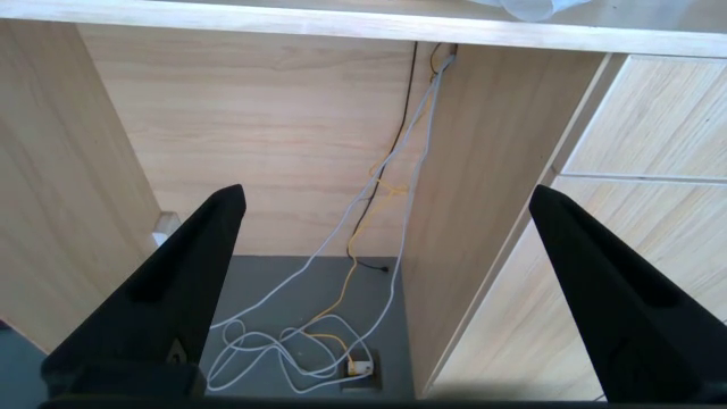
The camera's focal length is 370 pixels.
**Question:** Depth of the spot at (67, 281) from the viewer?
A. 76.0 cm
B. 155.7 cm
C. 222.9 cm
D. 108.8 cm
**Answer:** A

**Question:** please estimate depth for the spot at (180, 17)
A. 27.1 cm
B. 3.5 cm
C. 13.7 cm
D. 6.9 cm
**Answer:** A

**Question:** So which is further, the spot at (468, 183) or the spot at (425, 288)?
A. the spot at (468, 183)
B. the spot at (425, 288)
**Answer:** B

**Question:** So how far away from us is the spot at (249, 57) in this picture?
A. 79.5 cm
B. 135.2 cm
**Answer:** A

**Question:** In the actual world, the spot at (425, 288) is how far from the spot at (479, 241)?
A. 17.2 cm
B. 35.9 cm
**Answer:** B

